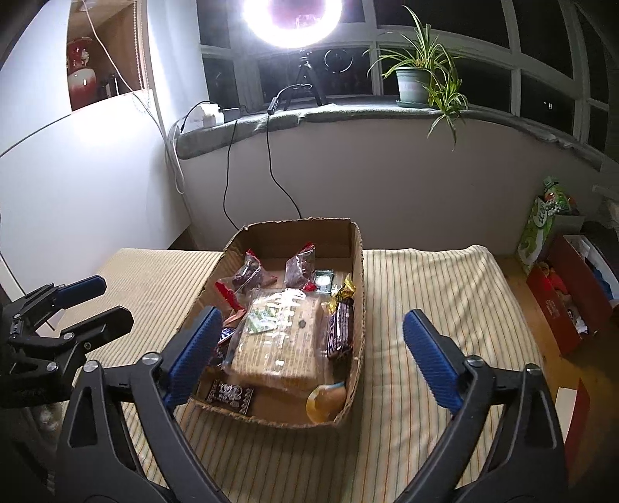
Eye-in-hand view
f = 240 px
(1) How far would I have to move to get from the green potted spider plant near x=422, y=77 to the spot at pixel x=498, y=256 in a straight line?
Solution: roughly 62.6 cm
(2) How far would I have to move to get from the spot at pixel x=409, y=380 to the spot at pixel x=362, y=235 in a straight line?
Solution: roughly 53.8 cm
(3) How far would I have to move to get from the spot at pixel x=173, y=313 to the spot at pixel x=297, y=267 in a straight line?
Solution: roughly 20.4 cm
